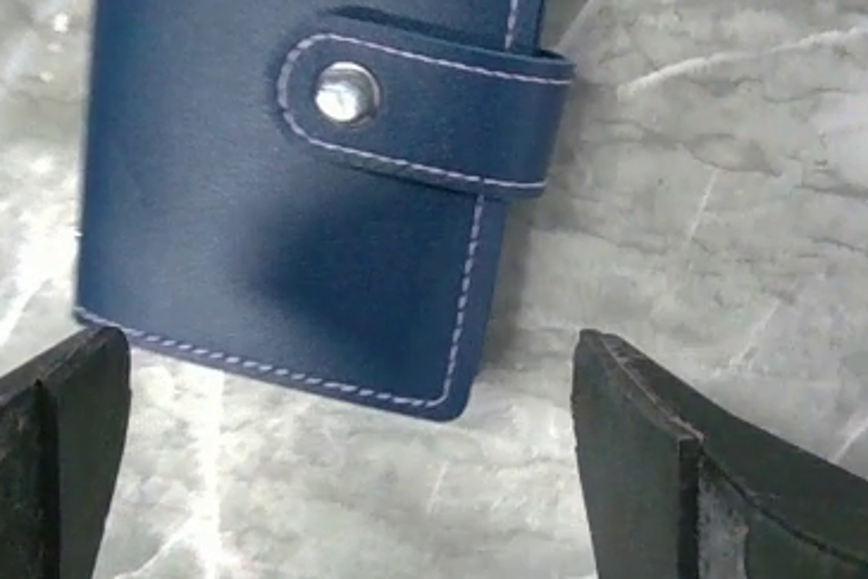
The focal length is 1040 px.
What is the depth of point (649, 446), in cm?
10.4
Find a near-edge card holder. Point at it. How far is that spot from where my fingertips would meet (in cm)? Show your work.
Where the fingertips would meet: pixel (348, 361), depth ≈ 14.9 cm
Near-edge card holder: pixel (323, 75), depth ≈ 15.7 cm
Forward = object depth - fingertip depth = 15.7 - 14.9 = 0.8 cm
Right of the fingertips ≈ -0.4 cm
Down from the fingertips ≈ -4.2 cm
Straight-line distance = √(forward² + right² + down²) = √(0.8² + (-0.4)² + (-4.2)²) = 4.3 cm
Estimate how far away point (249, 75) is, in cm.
16.4
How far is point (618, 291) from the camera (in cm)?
17.5
